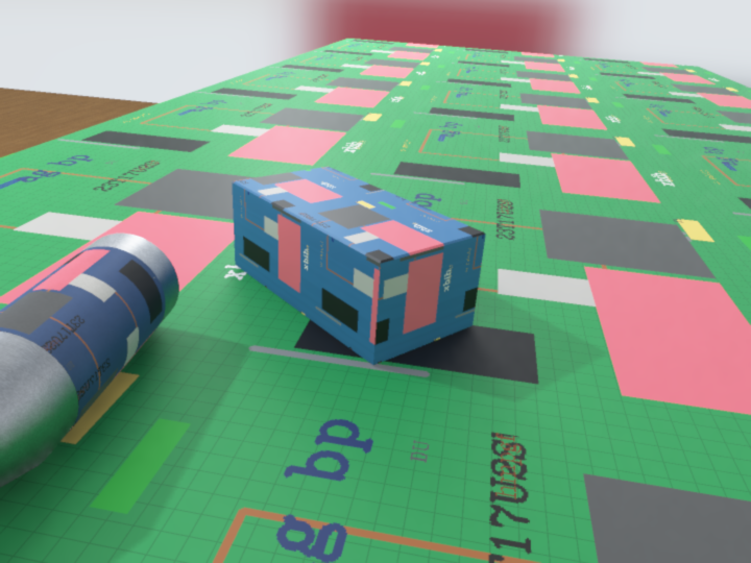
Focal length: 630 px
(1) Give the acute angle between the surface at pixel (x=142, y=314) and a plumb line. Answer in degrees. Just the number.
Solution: 10
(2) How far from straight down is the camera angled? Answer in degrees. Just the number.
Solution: 64
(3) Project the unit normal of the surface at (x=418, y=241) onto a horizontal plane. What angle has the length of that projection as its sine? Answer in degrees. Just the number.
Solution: 0
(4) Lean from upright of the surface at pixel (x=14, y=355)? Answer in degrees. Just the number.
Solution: 64
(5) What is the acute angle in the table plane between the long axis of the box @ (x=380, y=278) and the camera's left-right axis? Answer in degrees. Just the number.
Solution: 51
